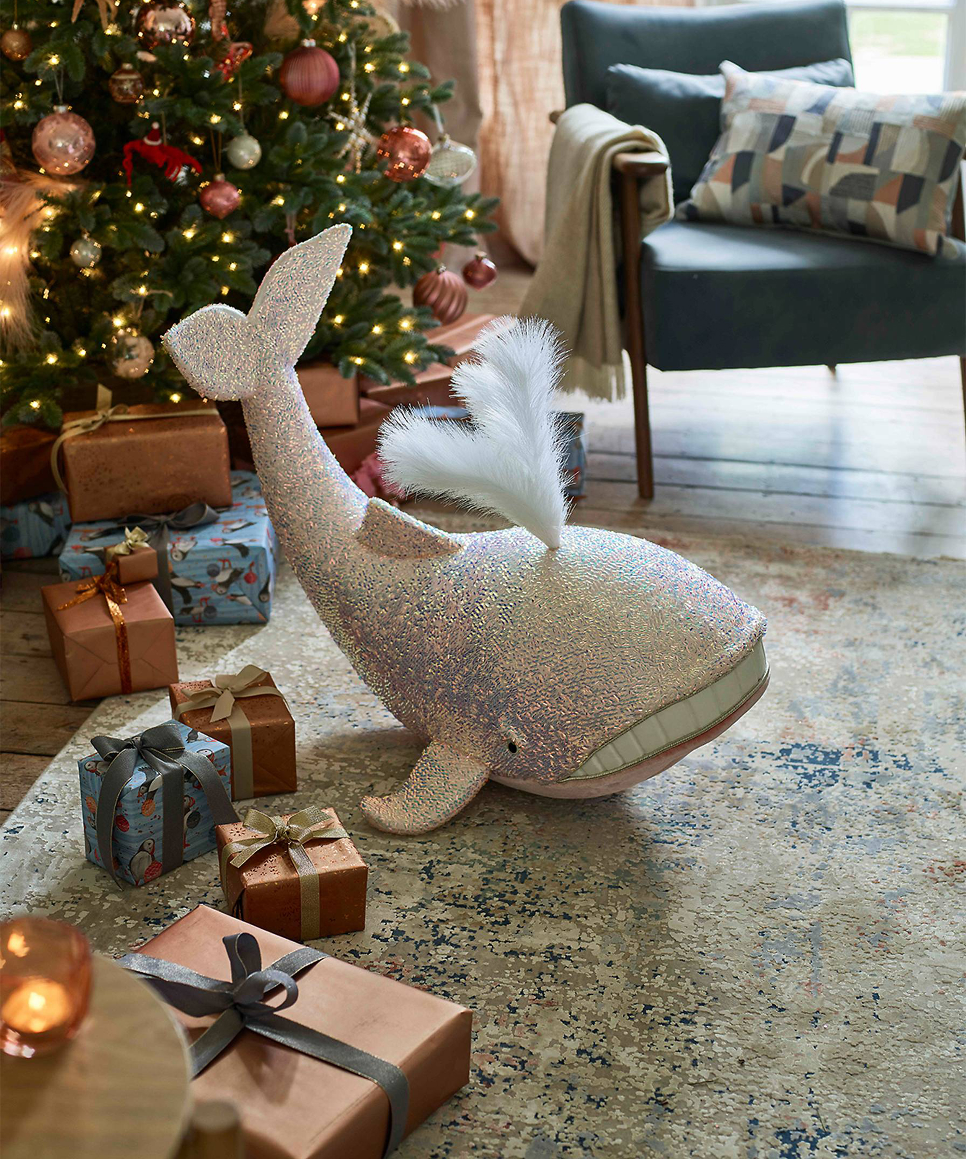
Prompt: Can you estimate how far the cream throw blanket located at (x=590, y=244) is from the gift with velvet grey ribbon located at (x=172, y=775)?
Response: 4.5 ft

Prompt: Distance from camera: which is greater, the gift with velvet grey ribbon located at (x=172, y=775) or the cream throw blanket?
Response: The cream throw blanket

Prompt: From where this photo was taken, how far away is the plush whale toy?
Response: 7.4 ft

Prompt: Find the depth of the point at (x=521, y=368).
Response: 7.4 ft

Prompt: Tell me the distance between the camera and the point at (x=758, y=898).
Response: 7.3 ft

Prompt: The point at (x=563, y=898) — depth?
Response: 7.3 ft

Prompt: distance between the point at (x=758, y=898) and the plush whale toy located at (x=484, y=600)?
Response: 1.6 ft

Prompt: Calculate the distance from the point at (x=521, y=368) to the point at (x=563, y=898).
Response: 2.1 ft

